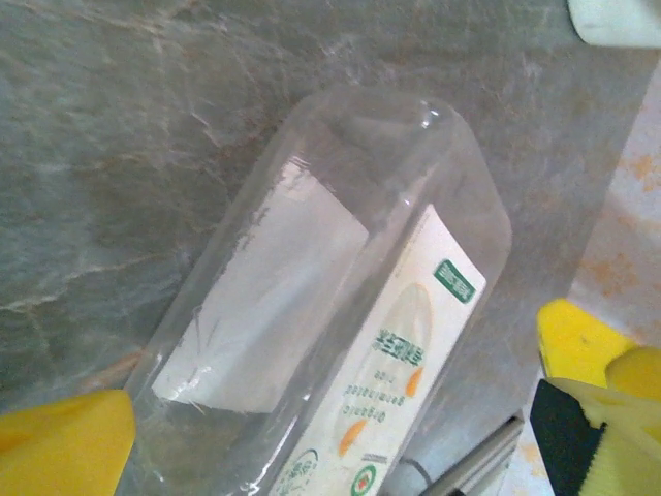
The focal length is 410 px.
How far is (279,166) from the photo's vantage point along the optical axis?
13.0 cm

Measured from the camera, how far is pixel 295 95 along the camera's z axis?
0.414 feet

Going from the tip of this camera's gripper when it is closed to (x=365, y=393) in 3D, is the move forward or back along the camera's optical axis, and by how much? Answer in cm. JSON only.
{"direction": "forward", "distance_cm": 1.8}

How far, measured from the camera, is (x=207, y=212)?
117mm

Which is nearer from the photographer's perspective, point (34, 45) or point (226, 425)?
point (34, 45)

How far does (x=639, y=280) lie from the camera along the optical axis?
1.687 ft

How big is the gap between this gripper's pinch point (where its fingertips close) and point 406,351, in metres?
0.035

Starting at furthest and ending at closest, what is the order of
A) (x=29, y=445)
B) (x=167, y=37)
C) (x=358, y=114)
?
(x=358, y=114) → (x=167, y=37) → (x=29, y=445)

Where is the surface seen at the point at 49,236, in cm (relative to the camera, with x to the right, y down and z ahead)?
(-6.2, -0.3, 9.1)

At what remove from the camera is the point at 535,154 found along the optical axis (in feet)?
0.941

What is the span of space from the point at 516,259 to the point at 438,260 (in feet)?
0.824

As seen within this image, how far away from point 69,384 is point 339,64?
124 mm

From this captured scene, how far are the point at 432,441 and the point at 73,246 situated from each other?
313 mm

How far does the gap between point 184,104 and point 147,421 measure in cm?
9.2

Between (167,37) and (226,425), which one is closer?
(167,37)

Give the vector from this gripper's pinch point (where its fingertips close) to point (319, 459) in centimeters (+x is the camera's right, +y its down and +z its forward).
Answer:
(-0.3, 2.2, 1.5)

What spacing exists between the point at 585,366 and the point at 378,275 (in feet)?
0.534

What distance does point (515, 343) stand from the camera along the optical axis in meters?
0.414

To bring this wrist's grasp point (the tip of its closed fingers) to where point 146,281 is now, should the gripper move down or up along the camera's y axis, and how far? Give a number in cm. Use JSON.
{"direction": "up", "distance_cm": 2.6}

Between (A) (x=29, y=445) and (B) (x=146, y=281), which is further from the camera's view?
(B) (x=146, y=281)

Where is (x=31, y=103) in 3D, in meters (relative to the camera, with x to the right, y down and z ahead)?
(-0.059, -0.029, 0.081)

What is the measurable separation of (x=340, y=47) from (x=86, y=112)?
8.1 centimetres

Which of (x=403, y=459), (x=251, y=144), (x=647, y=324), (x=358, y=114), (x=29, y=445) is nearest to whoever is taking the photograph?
(x=29, y=445)

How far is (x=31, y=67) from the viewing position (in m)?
0.079

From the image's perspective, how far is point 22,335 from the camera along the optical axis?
93mm

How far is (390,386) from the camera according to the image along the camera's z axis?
120 millimetres

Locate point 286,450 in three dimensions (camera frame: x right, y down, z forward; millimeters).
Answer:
(-10, 52, 104)
